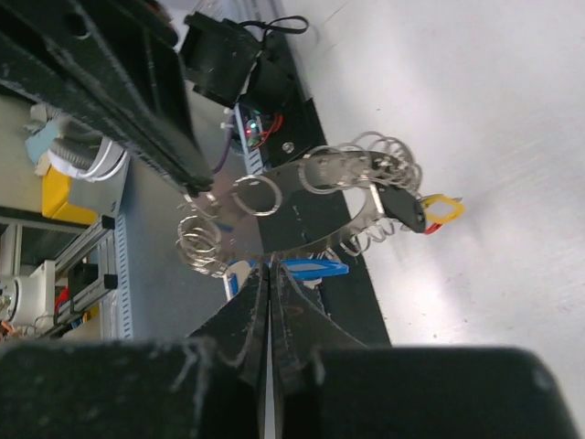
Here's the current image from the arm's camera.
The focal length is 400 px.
So how much further back is point 160,290 than point 421,108, then? Round it.
Answer:
Close to 0.24 m.
How far into the scene is point 58,144, counting from the camera? Round it.
Answer:
Roughly 0.75 m.
For this image, determine the depth of point 395,264. Round it.
Answer:
Point 395,264 sits about 0.37 m away.
